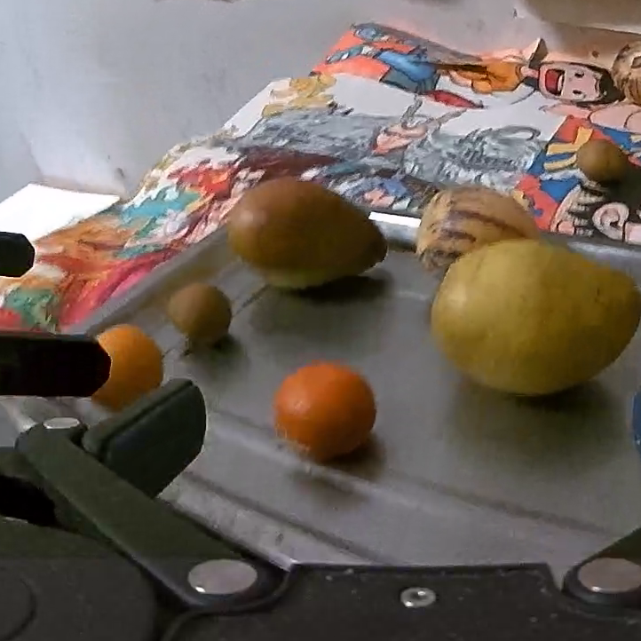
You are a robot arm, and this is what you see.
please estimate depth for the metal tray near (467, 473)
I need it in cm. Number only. 20.7
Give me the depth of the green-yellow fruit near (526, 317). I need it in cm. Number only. 21.2
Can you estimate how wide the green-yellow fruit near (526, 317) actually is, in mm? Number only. 66
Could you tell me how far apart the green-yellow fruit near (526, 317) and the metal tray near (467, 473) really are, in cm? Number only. 5.5
